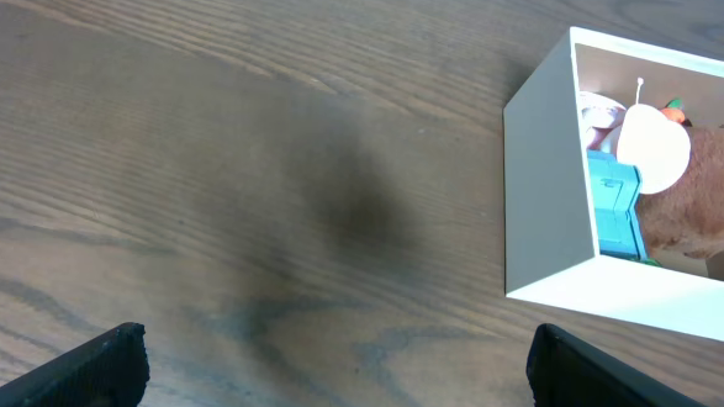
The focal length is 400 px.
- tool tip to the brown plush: 0.328 m
